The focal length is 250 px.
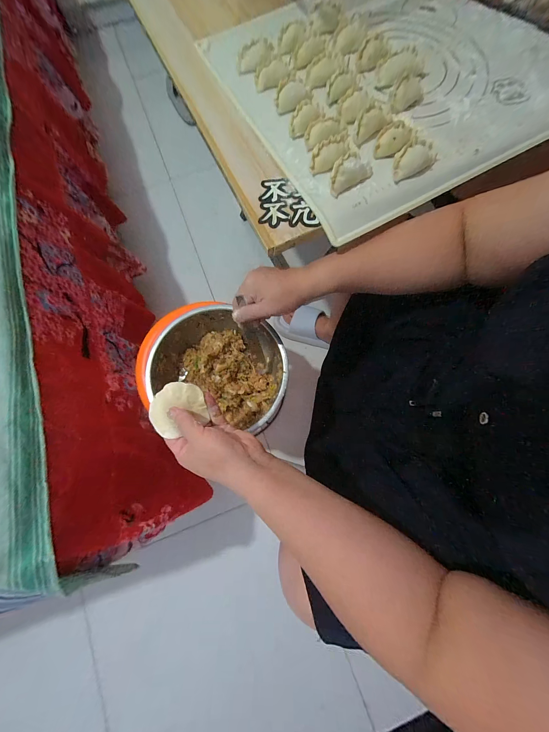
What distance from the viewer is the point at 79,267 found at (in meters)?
0.54

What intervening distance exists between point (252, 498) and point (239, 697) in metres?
1.06

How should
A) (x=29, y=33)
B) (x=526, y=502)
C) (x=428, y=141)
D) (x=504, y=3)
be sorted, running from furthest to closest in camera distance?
(x=29, y=33), (x=504, y=3), (x=428, y=141), (x=526, y=502)

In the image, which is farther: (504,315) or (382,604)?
(504,315)

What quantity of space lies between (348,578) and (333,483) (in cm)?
23.3

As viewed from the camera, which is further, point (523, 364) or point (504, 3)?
point (504, 3)

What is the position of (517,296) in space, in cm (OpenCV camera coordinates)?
(28.9, -8.3, 29.8)

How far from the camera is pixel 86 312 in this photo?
504 millimetres

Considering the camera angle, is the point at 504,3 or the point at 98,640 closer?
the point at 504,3

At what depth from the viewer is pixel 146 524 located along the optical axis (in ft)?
1.31

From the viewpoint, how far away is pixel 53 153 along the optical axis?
1.950 feet

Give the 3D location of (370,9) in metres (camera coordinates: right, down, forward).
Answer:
(0.148, -0.549, 0.386)

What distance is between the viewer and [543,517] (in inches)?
10.39

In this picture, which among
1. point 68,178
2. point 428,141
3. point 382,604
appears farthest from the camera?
point 68,178

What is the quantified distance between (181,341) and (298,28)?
494 mm

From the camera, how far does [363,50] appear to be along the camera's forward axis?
0.34 m

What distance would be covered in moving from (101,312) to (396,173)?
1.944 feet

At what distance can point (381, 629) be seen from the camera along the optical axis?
0.20 metres

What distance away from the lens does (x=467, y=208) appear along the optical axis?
277 mm

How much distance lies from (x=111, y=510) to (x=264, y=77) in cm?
67.1

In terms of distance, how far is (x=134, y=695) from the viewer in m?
0.73

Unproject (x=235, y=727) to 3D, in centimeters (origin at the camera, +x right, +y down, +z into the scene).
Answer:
(-11.2, 104.6, 72.5)

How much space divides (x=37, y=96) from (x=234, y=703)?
179.9cm
